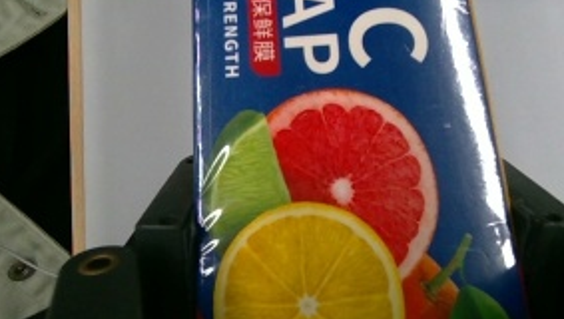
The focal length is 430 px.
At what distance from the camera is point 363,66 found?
7.8 cm

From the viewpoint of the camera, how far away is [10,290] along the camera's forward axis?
0.312 m

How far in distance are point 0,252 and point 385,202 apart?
1.042ft

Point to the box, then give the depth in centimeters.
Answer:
(327, 208), 7.4 centimeters

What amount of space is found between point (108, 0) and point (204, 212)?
0.250 m

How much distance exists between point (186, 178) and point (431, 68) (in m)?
0.052

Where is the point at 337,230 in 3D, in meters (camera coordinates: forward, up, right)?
(0.073, -0.012, 0.009)

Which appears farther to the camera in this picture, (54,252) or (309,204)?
(54,252)

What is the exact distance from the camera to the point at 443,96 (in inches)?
3.02

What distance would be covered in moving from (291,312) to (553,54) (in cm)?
28.4

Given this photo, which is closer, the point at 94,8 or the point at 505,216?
the point at 505,216

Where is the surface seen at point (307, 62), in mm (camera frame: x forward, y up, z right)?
(79, 18, 5)

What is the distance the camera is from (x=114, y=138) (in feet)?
0.883

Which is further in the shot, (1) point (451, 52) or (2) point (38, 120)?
(2) point (38, 120)

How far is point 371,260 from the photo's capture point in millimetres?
72

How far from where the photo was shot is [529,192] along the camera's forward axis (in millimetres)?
79

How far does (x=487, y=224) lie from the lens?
0.072 meters

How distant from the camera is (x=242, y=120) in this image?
0.077 metres
